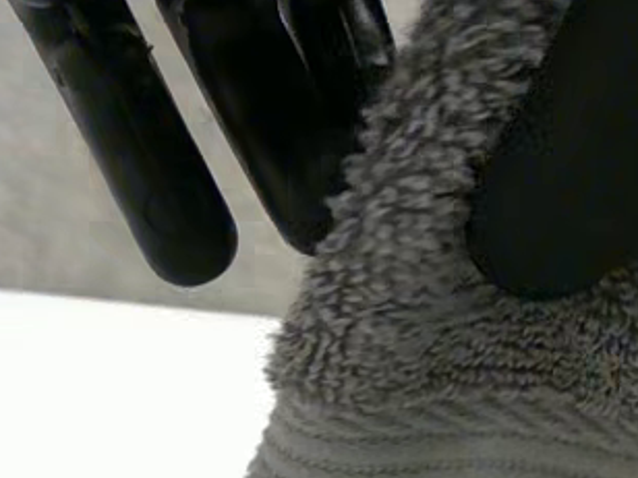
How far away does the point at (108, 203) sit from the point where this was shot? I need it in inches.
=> 24.9 in
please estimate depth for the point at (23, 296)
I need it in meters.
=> 0.606 m
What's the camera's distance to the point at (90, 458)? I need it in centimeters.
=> 37.8 cm
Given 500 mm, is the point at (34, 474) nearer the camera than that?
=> Yes
